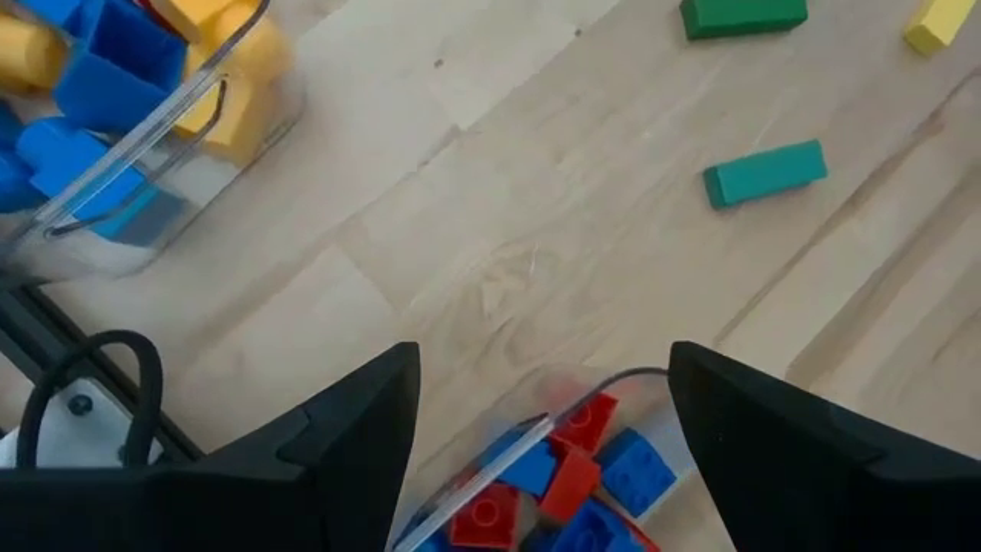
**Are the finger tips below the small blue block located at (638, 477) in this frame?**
No.

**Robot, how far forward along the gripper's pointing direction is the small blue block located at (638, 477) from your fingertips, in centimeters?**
11.5 cm.

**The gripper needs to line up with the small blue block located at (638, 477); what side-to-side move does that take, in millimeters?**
Right by 66 mm.

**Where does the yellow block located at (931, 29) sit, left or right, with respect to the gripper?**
Right.

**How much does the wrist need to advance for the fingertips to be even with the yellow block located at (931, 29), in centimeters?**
25.6 cm.

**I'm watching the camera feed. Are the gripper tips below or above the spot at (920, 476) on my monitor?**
Above.

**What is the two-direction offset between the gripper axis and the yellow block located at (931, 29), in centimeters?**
Right by 26.9 cm, then up by 9.9 cm.

